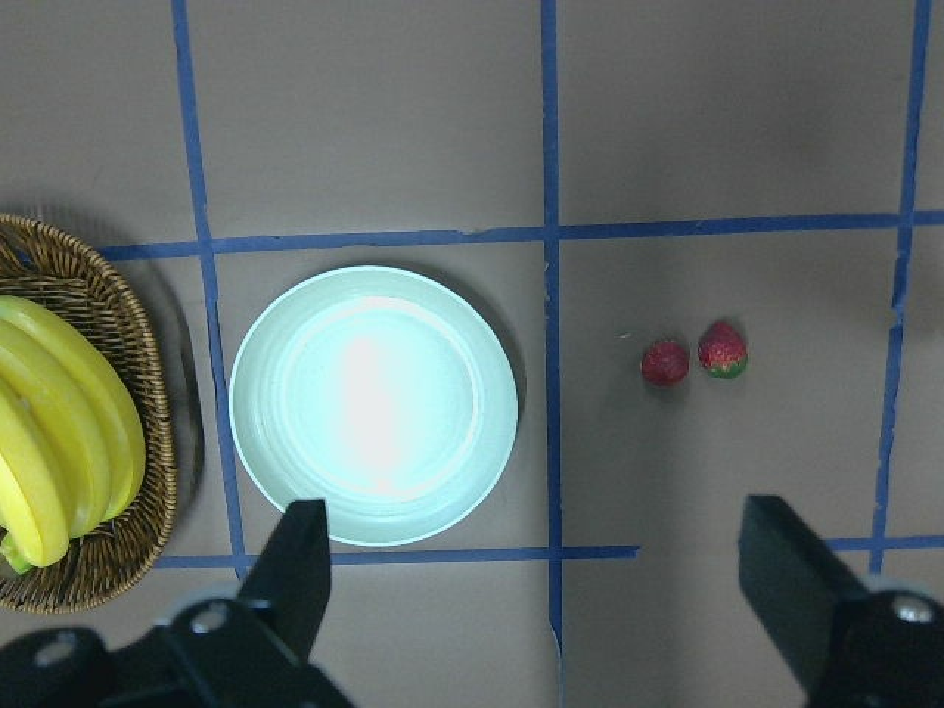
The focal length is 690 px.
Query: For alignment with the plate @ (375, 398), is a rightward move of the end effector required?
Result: no
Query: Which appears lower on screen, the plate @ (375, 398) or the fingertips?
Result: the fingertips
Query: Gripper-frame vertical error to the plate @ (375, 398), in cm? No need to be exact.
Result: 6 cm down
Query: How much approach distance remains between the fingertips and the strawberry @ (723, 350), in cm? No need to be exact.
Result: 30 cm
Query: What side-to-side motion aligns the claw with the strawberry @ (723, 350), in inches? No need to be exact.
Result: 5 in right
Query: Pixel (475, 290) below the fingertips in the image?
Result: no
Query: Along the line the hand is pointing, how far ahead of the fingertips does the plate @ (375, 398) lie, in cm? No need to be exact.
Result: 32 cm
